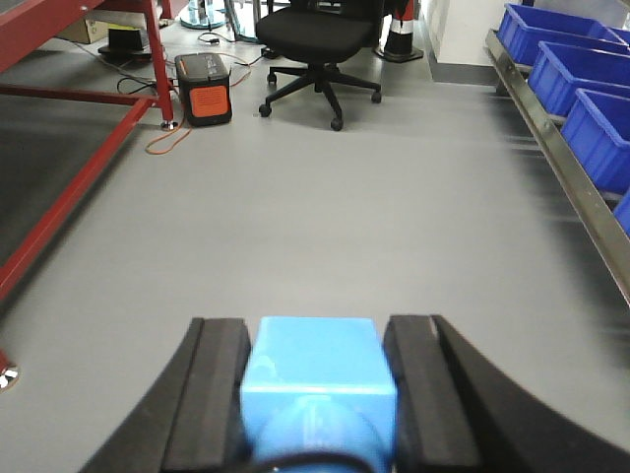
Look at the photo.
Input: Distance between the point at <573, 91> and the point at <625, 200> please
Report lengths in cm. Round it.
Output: 59cm
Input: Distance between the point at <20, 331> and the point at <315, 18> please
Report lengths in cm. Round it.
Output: 182cm
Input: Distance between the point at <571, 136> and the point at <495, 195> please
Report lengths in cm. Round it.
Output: 43cm
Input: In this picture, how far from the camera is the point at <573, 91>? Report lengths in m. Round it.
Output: 1.71m
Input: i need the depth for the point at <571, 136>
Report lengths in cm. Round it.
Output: 161cm
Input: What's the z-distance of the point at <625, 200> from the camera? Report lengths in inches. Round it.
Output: 50in
